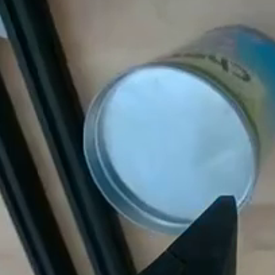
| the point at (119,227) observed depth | 31.2 cm |
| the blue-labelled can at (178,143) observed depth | 15.3 cm |
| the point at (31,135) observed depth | 30.8 cm |
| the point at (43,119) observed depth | 28.5 cm |
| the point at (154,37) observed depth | 25.0 cm |
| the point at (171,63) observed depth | 14.7 cm |
